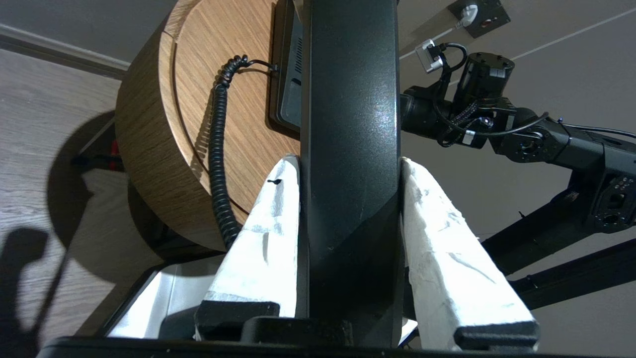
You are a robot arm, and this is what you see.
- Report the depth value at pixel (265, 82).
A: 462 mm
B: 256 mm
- A
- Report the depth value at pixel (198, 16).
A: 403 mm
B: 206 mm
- A
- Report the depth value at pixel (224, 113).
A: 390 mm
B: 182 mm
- A
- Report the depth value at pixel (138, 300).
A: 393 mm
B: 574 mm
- B
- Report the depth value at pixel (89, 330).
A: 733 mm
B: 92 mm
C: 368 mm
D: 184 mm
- A
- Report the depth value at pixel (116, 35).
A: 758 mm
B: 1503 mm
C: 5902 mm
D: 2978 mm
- A
